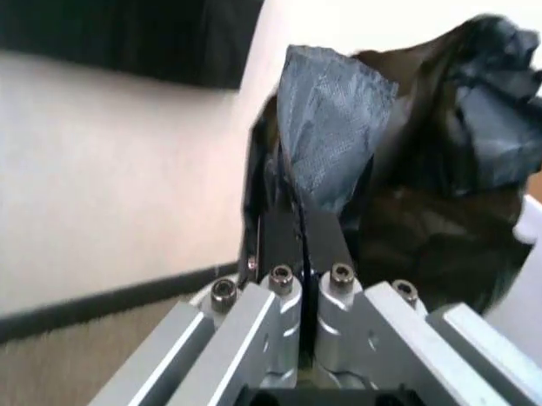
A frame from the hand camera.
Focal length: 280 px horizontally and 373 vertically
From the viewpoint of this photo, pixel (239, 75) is 445 mm away.
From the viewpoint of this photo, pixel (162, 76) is 383 mm away.
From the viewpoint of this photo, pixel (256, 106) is 526 mm away.
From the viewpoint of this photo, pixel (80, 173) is 416 mm away.
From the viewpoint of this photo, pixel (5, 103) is 328 mm away.
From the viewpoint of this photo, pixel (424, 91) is 220 mm away.
